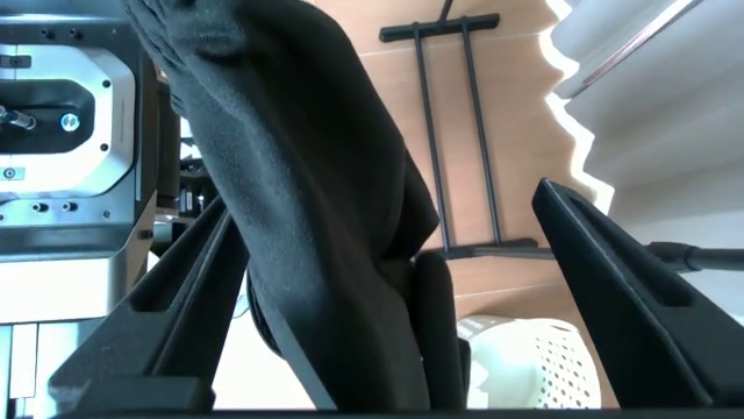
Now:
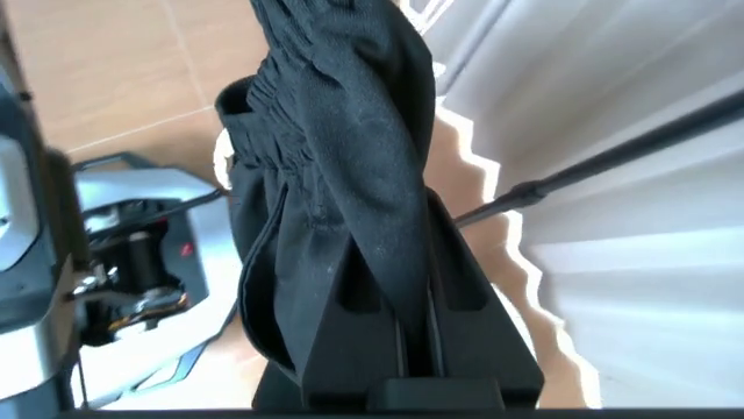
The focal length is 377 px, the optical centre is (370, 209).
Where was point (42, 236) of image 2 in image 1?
[135, 166]
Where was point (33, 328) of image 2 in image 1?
[107, 261]
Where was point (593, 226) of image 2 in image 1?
[718, 295]
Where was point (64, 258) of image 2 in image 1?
[149, 196]
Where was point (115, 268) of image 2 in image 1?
[202, 197]
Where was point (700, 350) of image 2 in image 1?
out of view
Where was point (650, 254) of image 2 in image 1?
out of view
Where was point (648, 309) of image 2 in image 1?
out of view
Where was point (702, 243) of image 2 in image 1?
out of view
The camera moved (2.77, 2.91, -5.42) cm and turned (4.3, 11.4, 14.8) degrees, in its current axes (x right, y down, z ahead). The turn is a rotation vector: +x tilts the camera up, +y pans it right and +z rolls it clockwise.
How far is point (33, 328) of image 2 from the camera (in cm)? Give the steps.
In image 1: (107, 261)
Lens distortion: too large to triangulate
Depth by eye ~ 33.0 cm
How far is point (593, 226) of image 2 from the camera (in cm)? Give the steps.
In image 1: (718, 295)
Lens distortion: too large to triangulate
Depth by eye ~ 98.5 cm
